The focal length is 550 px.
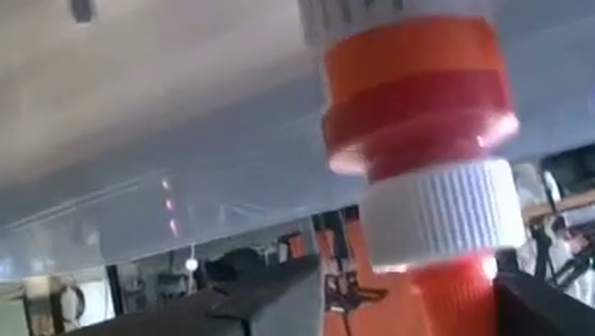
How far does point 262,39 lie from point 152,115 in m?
0.08

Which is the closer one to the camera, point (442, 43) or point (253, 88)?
point (442, 43)

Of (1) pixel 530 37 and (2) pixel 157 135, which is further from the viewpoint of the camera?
(2) pixel 157 135

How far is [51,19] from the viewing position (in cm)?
18.4

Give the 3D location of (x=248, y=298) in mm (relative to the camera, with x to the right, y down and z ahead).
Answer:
(-7, 19, 80)

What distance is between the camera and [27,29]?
0.612ft

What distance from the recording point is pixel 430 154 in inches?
3.59

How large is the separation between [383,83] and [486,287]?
0.126 ft

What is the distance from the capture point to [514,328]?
0.271 ft

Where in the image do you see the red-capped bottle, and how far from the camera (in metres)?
[422, 134], 0.090 metres

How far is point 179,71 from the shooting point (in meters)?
0.24

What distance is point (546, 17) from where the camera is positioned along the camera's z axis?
0.783 feet

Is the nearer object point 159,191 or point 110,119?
point 110,119

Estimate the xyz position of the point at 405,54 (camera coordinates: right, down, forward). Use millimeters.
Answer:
(18, -19, 91)

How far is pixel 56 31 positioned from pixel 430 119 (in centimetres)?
14.8

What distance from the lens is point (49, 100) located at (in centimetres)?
24.1

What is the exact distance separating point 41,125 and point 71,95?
0.114 ft

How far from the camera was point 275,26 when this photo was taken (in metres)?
0.21
